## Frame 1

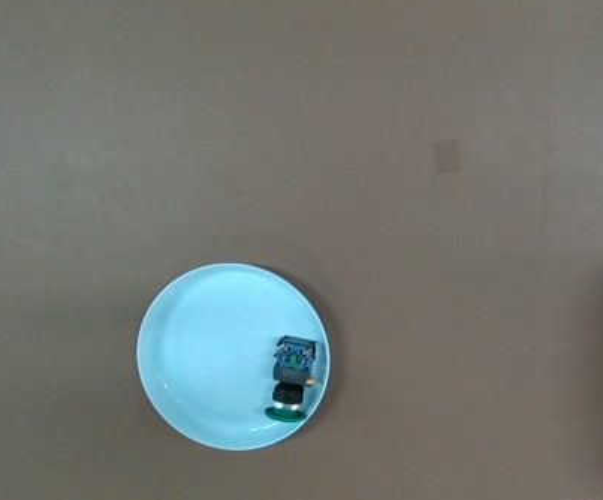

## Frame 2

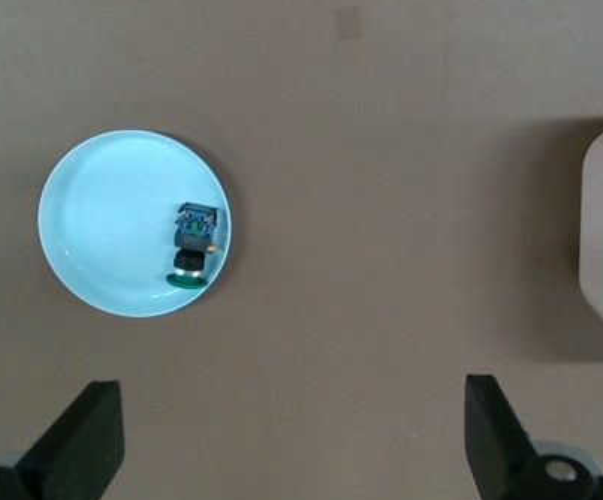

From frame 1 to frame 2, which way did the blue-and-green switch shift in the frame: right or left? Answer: Left.
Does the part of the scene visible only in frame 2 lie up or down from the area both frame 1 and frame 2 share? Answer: Down.
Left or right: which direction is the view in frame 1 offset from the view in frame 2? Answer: Left.
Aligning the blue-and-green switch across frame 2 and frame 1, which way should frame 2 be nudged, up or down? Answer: Down.
